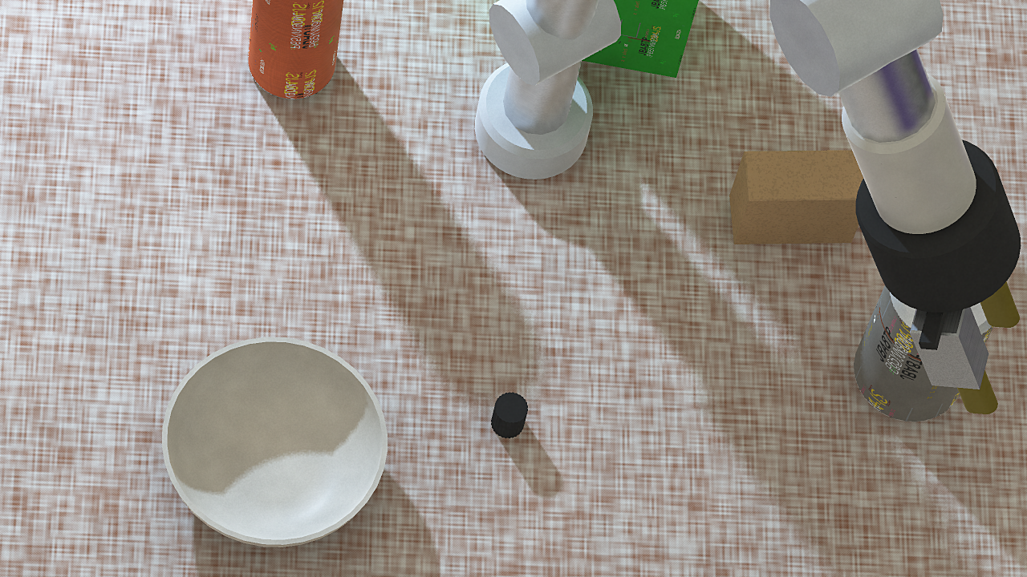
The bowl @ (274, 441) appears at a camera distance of 2.3 m.
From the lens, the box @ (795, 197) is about 2.3 m away.
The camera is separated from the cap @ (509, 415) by 2.3 m.
